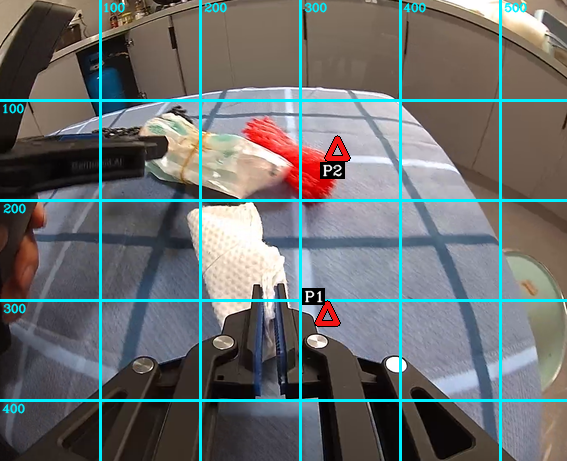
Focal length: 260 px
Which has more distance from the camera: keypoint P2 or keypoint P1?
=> keypoint P2
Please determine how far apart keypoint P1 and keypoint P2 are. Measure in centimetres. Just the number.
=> 17.7
